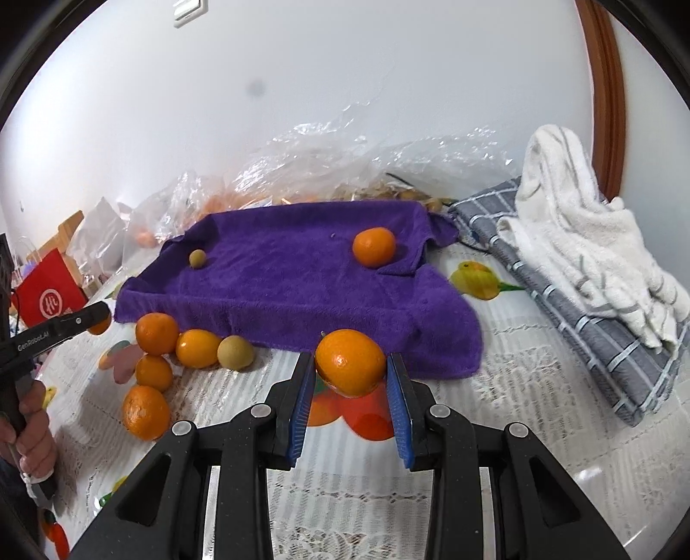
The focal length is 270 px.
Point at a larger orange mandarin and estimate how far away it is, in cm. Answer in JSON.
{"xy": [350, 362], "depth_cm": 10.8}
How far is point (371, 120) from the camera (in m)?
0.327
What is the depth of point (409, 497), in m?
0.107
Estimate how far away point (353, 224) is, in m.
0.334
